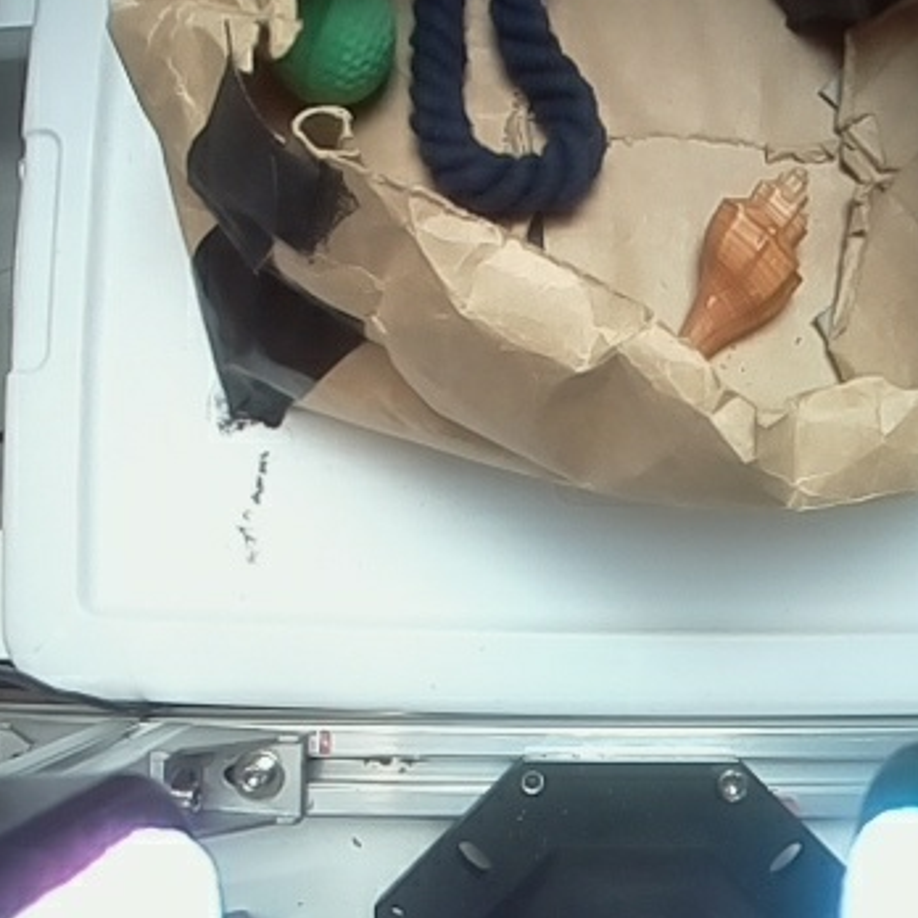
How much distance separates the camera from the shell?
Answer: 0.264 metres
how long the shell is?
Answer: 0.052 metres
Am I right that the shell is wider than 0.01 metres?
Answer: Yes
